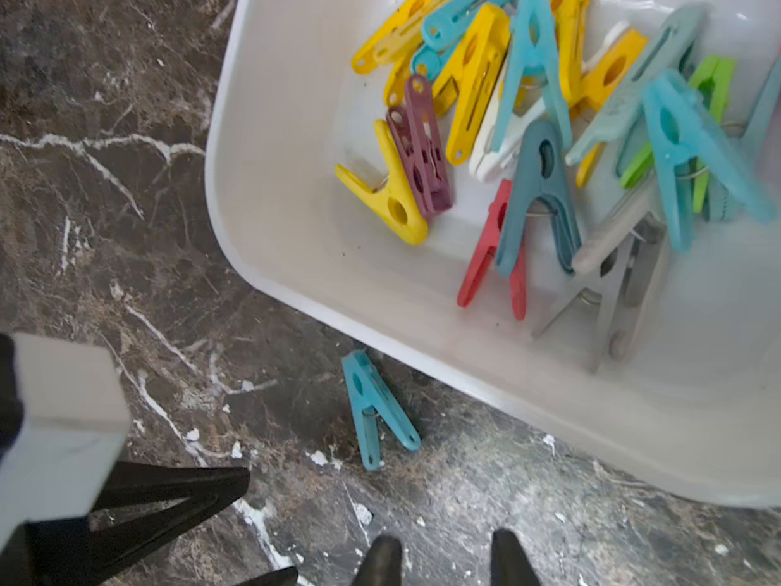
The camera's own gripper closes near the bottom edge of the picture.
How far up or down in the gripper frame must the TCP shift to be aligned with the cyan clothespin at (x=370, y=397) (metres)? The up/down offset of the cyan clothespin at (x=370, y=397) from the tool axis, in the end effector's frame, is 0.041 m down.
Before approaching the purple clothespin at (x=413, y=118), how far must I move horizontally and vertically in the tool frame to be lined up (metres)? Move 0.015 m to the left and 0.076 m up.
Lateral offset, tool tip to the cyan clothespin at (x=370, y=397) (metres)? About 0.037 m to the left.
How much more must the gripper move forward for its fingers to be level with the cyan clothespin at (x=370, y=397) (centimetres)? The cyan clothespin at (x=370, y=397) is 11.0 cm ahead.
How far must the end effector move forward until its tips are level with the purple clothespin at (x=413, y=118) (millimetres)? The purple clothespin at (x=413, y=118): 141 mm.
